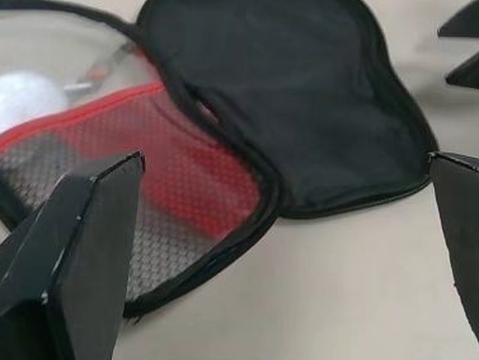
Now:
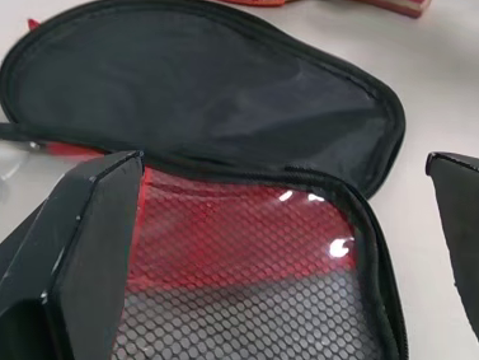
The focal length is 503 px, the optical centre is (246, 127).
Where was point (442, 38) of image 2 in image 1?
out of view
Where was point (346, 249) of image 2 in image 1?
hidden
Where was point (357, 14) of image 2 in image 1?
out of view
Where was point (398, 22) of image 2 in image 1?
out of view
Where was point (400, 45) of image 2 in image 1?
out of view
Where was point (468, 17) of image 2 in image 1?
out of view
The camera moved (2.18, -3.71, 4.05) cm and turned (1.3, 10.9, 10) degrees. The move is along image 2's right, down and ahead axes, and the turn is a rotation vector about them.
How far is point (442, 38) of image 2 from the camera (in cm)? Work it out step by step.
Match in image 1: out of view, so can't triangulate
Depth ≈ 38.7 cm
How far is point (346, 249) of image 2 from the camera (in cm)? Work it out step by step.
Match in image 1: hidden, so can't triangulate
Depth ≈ 21.3 cm
